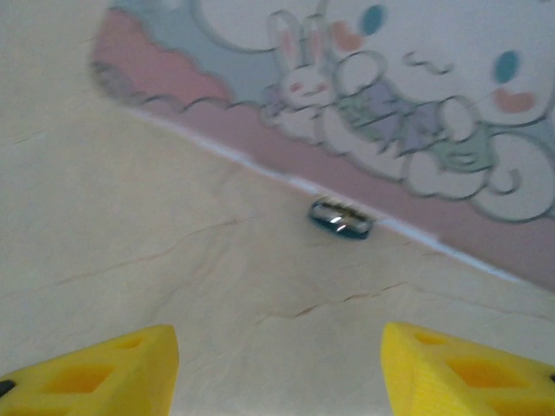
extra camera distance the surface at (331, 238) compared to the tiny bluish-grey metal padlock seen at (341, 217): 0.039 m
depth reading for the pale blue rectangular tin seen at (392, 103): 0.089 m
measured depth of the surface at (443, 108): 0.087 m
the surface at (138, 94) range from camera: 0.098 m
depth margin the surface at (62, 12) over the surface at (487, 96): 0.102 m
